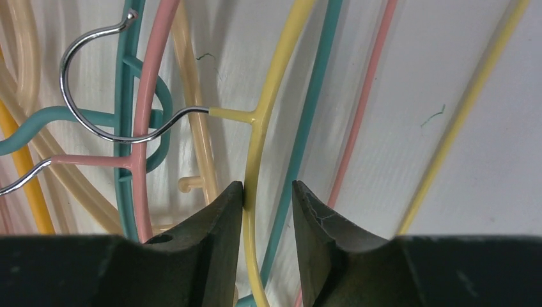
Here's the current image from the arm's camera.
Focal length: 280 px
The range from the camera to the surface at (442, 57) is 0.148 m.
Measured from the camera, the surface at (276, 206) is 0.185 m away.
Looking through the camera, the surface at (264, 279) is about 0.203 m away.
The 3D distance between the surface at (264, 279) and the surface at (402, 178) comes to 0.120 m.
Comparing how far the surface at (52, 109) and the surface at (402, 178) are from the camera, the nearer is the surface at (52, 109).
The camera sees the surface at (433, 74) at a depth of 0.151 m.
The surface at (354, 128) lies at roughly 0.164 m from the camera.
